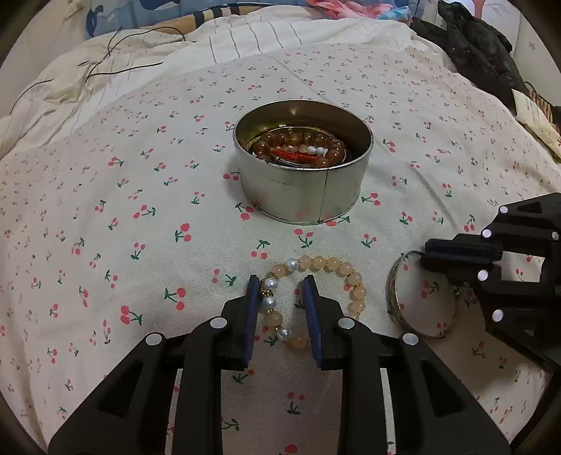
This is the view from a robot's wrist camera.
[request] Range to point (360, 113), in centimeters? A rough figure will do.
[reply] Close to 21 cm.
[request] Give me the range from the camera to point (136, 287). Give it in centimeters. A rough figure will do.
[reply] About 11 cm.
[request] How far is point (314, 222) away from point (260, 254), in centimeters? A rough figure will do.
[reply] My estimate is 4 cm.
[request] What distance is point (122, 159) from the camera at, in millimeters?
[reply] Roughly 174 mm.
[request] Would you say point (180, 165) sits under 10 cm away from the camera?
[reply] No.
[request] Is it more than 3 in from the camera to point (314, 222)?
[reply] Yes.
